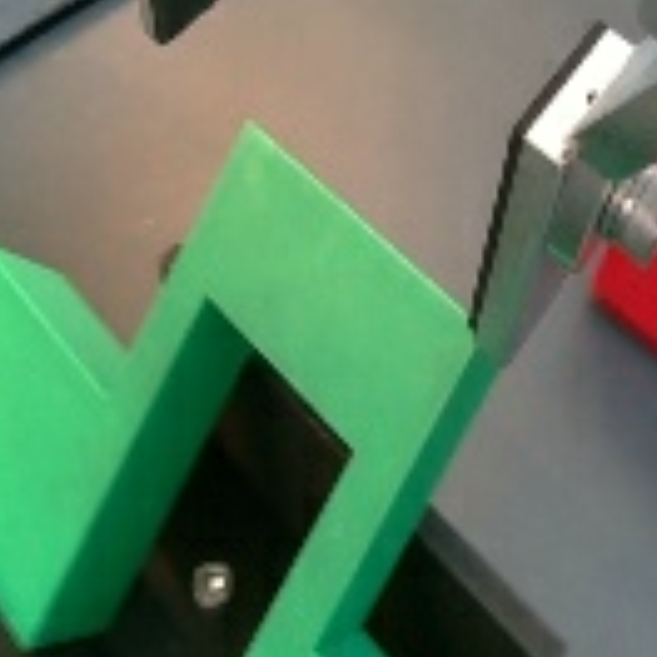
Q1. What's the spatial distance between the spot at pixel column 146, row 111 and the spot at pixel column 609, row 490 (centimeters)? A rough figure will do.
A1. 20 cm

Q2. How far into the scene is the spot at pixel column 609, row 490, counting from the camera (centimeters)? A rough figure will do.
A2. 24 cm

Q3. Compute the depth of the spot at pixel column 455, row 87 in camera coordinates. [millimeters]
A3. 330 mm

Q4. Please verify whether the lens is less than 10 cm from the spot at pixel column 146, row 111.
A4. no

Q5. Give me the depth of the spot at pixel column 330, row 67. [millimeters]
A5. 328 mm

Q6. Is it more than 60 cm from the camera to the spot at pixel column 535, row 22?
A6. no

